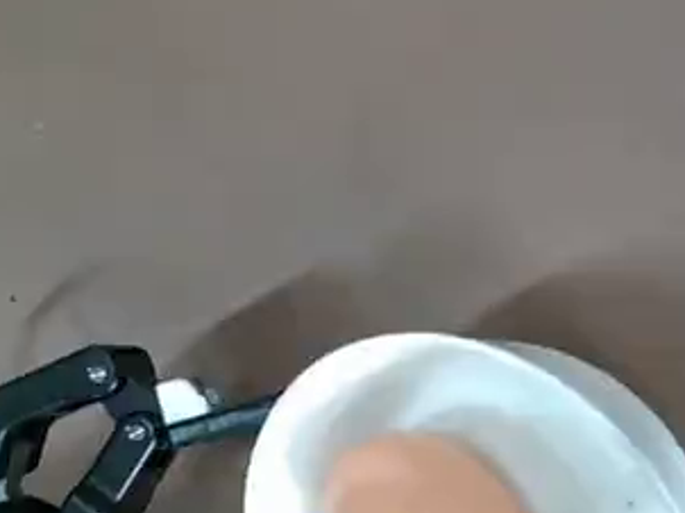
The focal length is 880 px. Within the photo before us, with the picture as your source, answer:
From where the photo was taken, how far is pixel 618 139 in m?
0.205

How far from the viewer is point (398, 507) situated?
19.2 cm

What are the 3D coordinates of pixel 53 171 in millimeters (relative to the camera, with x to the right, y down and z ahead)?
(-106, -31, 336)

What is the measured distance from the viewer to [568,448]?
182mm

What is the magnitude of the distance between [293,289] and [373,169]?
0.156 feet

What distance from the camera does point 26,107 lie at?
34.2 centimetres

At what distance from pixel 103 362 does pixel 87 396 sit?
11mm

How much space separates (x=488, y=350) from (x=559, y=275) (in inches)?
2.02

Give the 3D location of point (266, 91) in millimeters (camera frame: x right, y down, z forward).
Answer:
(-22, -48, 268)

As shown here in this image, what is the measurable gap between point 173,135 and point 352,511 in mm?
148

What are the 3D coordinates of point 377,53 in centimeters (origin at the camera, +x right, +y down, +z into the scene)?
(1.0, -5.4, 24.3)

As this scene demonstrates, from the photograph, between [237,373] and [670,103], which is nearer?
[670,103]

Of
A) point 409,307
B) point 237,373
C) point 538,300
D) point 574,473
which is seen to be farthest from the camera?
point 237,373

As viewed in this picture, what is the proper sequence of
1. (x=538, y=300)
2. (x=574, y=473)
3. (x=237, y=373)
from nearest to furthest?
(x=574, y=473) < (x=538, y=300) < (x=237, y=373)

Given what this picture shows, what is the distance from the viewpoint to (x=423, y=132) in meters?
0.237

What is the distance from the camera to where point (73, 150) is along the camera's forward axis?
1.073 feet

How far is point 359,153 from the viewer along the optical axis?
0.250m

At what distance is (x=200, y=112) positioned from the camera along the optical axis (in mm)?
286

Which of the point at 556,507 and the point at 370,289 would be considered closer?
the point at 556,507

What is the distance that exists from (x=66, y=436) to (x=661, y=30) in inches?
10.47

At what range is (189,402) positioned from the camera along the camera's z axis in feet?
0.788

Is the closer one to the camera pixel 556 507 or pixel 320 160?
pixel 556 507

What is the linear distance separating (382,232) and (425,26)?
0.184ft
